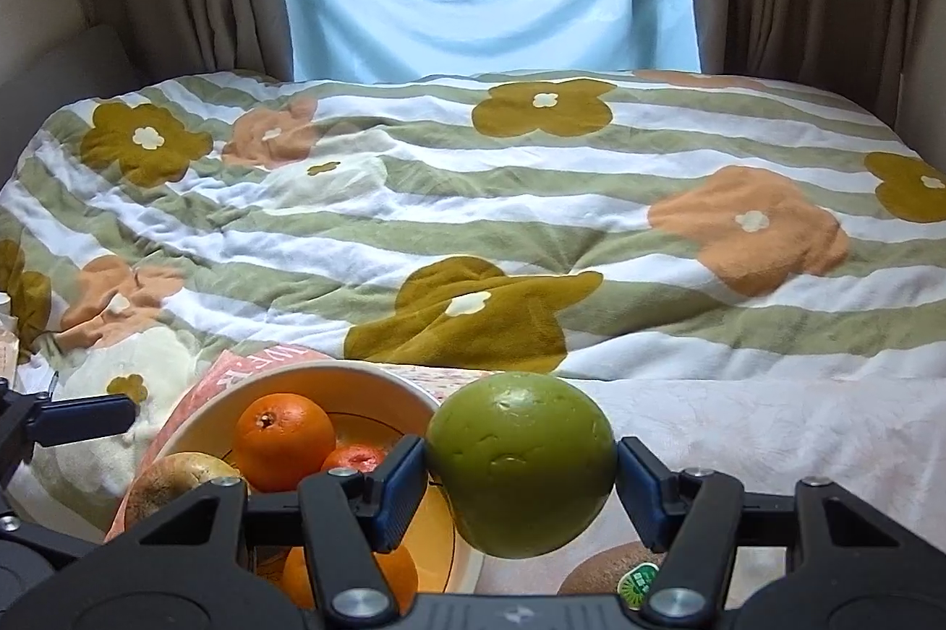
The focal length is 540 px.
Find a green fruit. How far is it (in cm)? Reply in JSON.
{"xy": [519, 450], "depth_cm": 11.9}
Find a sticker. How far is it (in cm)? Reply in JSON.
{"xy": [632, 581], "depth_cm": 19.6}
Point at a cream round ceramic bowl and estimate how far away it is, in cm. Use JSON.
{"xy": [371, 404], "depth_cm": 29.2}
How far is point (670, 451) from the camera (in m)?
0.27
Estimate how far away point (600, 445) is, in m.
0.13
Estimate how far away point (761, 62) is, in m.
1.14
